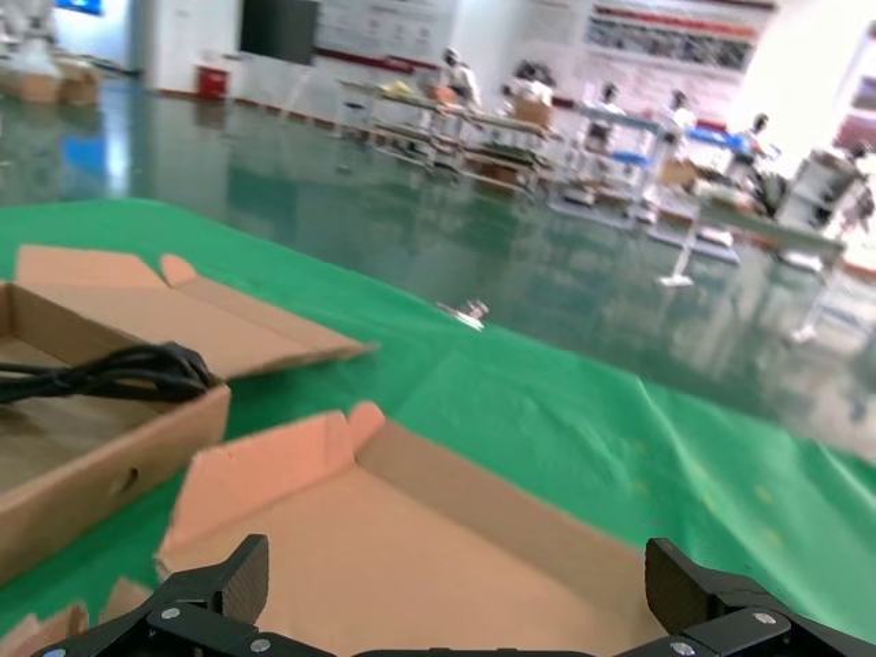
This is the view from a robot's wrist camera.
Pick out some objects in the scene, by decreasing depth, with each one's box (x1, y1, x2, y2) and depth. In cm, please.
red bin: [197, 66, 230, 100], 623.8 cm
wall poster: [316, 0, 457, 64], 568.0 cm
brown cardboard carton: [55, 59, 103, 105], 524.1 cm
brown cardboard carton: [515, 99, 553, 129], 503.1 cm
wall poster: [523, 0, 773, 123], 466.3 cm
brown cardboard carton: [660, 160, 699, 188], 362.1 cm
open cardboard box: [0, 246, 367, 582], 37.7 cm
black cable: [0, 344, 211, 405], 35.4 cm
brown cardboard carton: [157, 404, 664, 654], 34.4 cm
brown cardboard carton: [0, 579, 151, 657], 21.6 cm

